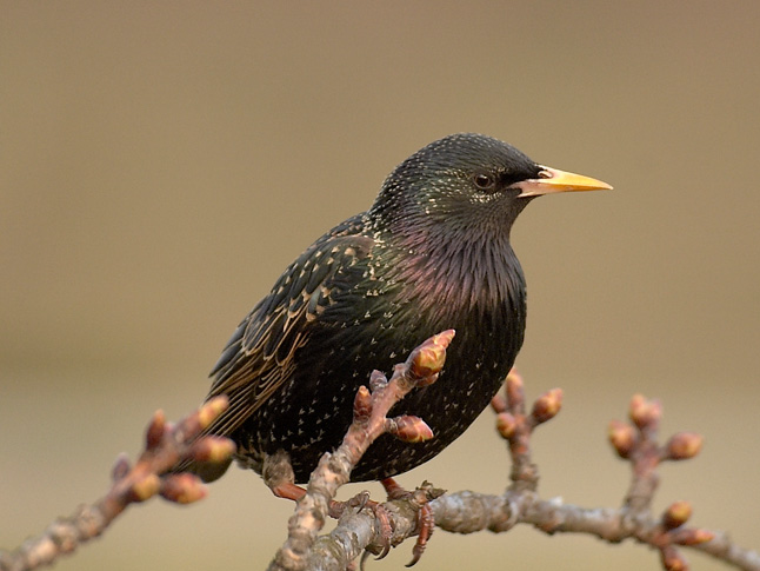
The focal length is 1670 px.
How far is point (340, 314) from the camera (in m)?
0.395
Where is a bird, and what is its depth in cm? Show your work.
Location: (388, 313)
Edges: (212, 479), (533, 161)
Apparent size = √((533 - 212)² + (479 - 161)²) = 452 px
Real size ≈ 10.8 cm
Distance = focal length · real size / apparent size = 1670 · 10.8 / 452 = 39.9 cm
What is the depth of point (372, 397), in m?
0.327
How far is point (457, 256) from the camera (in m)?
0.394
